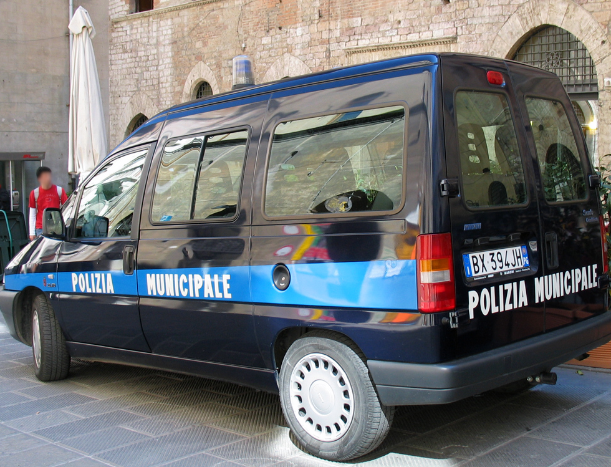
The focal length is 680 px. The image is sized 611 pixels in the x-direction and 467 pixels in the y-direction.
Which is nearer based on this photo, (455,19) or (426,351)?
(426,351)

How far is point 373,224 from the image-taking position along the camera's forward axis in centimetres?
338

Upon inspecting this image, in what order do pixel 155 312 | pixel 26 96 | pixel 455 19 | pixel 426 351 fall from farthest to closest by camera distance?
pixel 26 96, pixel 455 19, pixel 155 312, pixel 426 351

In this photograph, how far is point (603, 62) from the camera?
11007mm

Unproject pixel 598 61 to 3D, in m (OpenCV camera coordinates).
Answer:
(4.79, -2.81, 11.05)

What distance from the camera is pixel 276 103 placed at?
3993 mm

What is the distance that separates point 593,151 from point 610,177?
605cm

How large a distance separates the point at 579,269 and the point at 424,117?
1466mm

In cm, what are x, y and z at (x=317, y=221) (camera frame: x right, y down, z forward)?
(7, -7, 362)

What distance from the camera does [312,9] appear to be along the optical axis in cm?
1459

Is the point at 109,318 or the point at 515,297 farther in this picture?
the point at 109,318

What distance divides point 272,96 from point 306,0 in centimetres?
1148

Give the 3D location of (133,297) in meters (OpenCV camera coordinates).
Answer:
(-1.18, 0.44, 4.66)

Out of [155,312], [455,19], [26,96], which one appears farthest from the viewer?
[26,96]

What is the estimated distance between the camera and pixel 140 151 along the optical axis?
4874 mm

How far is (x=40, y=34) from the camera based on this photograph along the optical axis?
59.8 ft

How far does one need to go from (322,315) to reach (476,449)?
1.15 m

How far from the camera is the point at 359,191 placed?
3502mm

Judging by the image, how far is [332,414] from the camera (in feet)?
11.8

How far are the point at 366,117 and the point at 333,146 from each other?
9.6 inches

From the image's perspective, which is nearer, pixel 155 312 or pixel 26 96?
pixel 155 312

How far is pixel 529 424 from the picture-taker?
13.5ft

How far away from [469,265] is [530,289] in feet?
1.71
